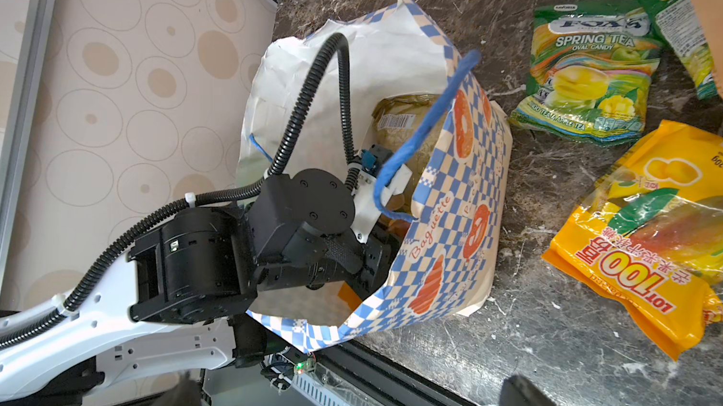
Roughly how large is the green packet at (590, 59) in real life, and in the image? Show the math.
Real size ≈ 15.4 cm
Edge pixels: (573, 138), (604, 1)
Size in pixels = √((604 − 573)² + (138 − 1)²) = 140 px
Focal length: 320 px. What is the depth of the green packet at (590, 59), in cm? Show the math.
Depth = focal length × real size ÷ size in pixels = 320 × 15.4 ÷ 140 = 35.2 cm
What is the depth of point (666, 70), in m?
0.336
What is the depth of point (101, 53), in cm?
64.1
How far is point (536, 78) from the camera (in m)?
0.381
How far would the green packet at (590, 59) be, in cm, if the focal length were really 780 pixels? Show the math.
Depth = focal length × real size ÷ size in pixels = 780 × 15.4 ÷ 140 = 85.8 cm
